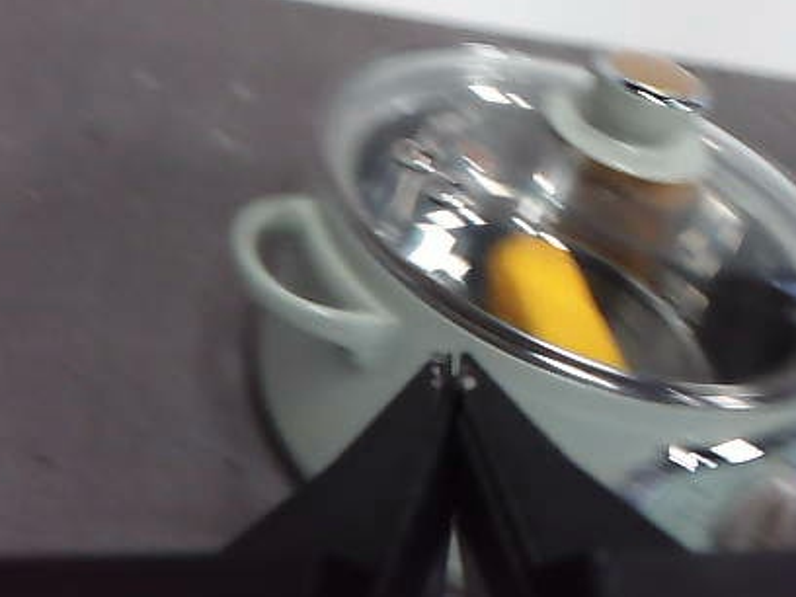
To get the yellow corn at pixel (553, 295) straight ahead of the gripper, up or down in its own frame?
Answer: down
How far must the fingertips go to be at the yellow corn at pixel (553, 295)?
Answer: 27 cm
